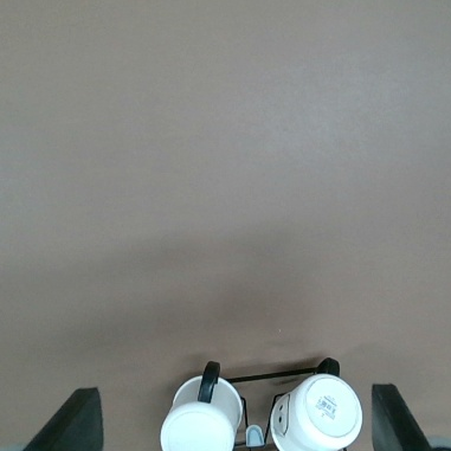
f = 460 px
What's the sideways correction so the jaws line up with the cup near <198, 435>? 6.6cm left
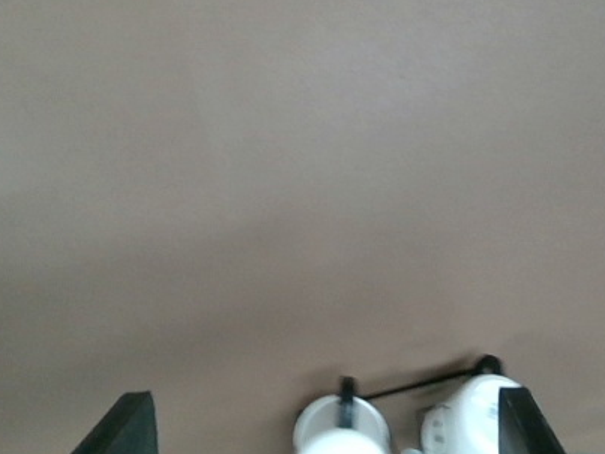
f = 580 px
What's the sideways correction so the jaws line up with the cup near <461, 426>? 10.1cm right
